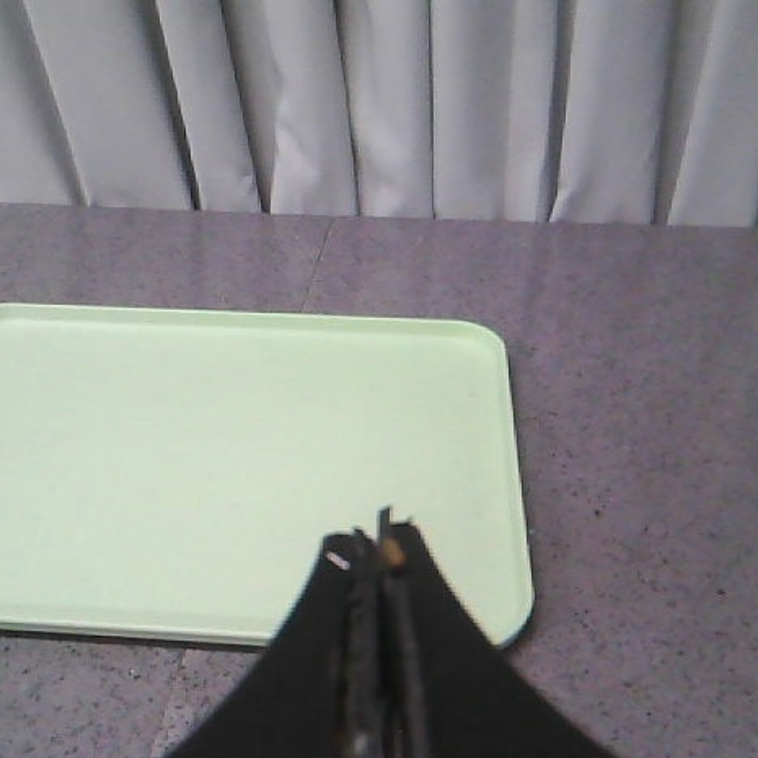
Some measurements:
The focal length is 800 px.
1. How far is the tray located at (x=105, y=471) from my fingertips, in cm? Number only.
35
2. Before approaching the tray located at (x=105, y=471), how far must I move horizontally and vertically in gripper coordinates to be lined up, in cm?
left: 14 / down: 13
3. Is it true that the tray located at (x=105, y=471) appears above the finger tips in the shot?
yes
